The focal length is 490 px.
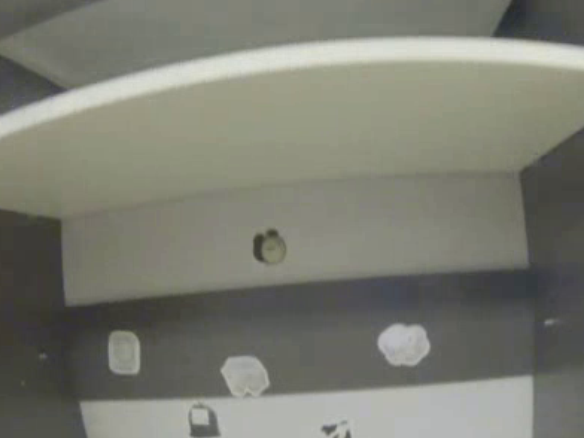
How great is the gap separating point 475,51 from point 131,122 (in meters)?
0.186

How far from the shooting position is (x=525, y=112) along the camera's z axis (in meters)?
0.265

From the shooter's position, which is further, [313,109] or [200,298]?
[200,298]

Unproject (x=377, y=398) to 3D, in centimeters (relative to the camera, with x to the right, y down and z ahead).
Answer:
(8.0, 19.2, 41.7)

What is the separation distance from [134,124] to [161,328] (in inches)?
10.68

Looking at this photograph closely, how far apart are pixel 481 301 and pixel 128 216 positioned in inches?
14.53

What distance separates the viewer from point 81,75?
48.1 cm

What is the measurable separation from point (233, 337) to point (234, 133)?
24.0 cm

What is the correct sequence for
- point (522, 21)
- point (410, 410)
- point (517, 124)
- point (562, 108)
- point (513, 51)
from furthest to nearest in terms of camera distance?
point (410, 410), point (522, 21), point (517, 124), point (562, 108), point (513, 51)

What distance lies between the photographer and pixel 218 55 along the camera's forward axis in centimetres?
49.2

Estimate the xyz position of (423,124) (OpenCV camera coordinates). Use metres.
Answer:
(0.081, -0.073, 0.299)

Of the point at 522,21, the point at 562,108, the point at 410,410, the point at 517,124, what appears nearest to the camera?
the point at 562,108

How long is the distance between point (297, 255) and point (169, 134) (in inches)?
8.09

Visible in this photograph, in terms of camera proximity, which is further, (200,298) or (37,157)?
(200,298)

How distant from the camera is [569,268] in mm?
319

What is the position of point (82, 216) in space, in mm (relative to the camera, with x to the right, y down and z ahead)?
(-230, -16, 497)

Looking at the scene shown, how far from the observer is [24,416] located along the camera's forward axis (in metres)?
0.372

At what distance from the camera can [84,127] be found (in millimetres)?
259

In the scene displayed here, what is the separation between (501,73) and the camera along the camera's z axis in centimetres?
21.6

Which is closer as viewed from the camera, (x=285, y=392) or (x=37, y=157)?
(x=37, y=157)

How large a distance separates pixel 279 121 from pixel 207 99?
5.6 cm

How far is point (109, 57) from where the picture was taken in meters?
0.456

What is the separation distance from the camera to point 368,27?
0.444 m
